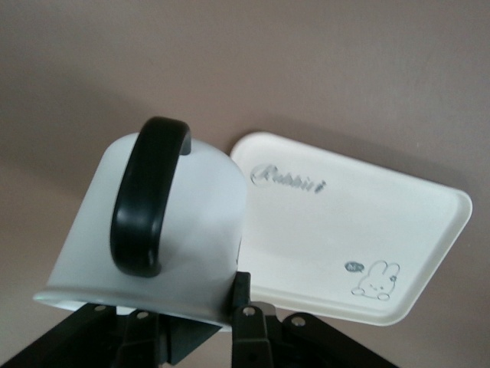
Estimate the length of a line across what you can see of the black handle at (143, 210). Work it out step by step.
Real span ≈ 5.8 cm
Opposite edges: (128, 273), (167, 118)
Span in pixels = √((167 − 128)² + (273 − 118)²) = 160 px
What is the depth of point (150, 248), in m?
0.094
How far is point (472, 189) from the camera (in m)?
0.362
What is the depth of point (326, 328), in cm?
10.7
